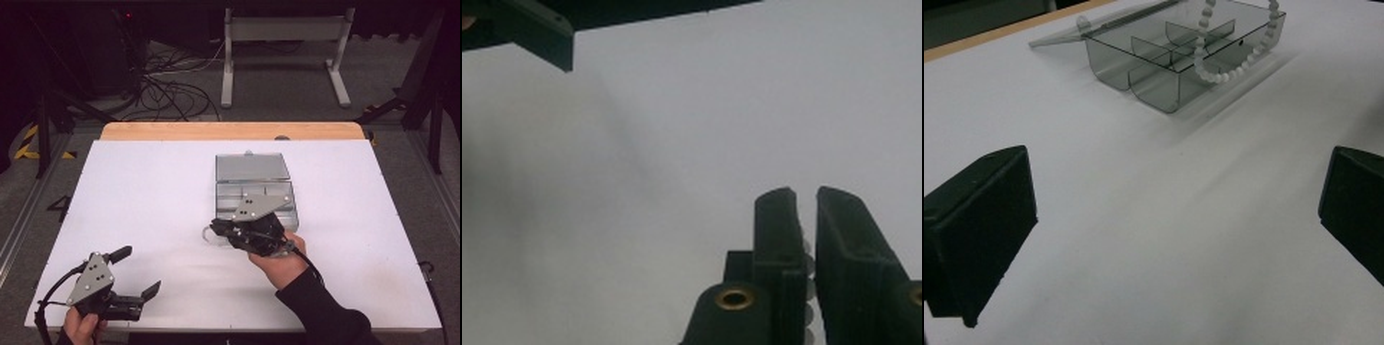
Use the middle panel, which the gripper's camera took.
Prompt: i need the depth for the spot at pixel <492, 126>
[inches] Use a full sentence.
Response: The spot at pixel <492, 126> is at a depth of 13.9in.

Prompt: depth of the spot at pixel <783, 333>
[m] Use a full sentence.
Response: From the lens, the spot at pixel <783, 333> is about 0.072m away.

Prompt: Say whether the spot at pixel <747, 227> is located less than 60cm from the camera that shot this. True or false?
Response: True.

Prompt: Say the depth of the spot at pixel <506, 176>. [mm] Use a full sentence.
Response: The spot at pixel <506, 176> has a depth from the camera of 314mm.

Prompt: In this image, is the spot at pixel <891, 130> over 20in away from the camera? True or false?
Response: False.

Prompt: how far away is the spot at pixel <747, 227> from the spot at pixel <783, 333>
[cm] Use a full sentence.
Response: The actual distance between the spot at pixel <783, 333> and the spot at pixel <747, 227> is close to 19.8cm.

